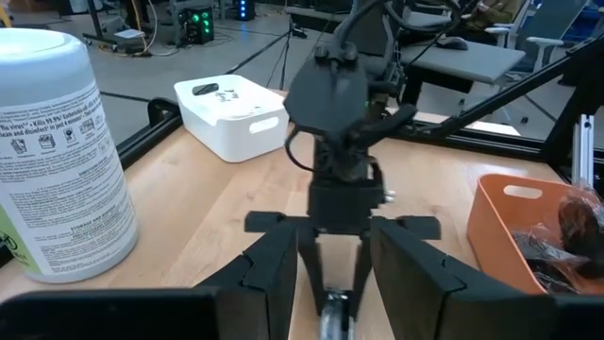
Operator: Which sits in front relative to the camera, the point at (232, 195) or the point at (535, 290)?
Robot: the point at (535, 290)
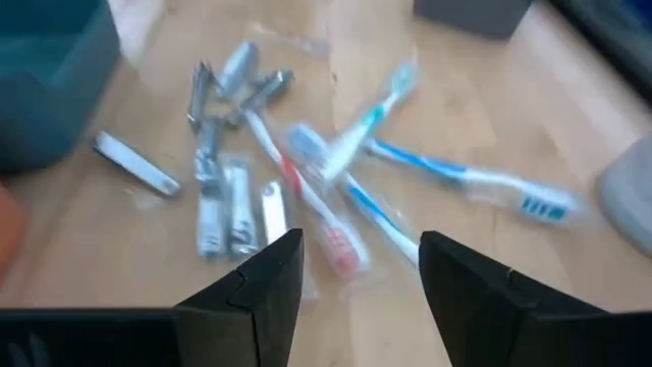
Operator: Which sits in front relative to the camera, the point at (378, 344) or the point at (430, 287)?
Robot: the point at (430, 287)
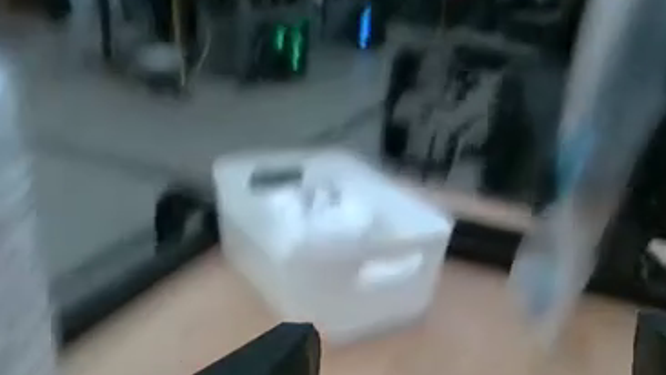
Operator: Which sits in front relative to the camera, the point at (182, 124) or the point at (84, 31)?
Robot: the point at (182, 124)
